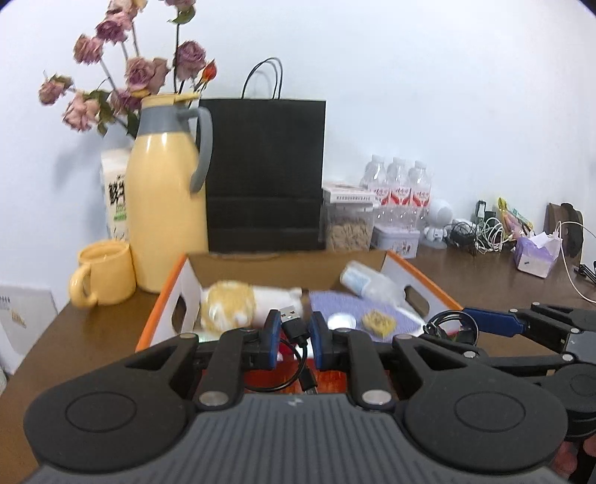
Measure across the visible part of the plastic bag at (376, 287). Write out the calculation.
True span ≈ 10.4 cm
Edges: (342, 271), (405, 302)
Span in pixels = sqrt((405 - 342)^2 + (302 - 271)^2) = 70 px
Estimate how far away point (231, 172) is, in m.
0.520
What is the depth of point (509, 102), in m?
0.649
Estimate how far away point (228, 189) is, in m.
0.529
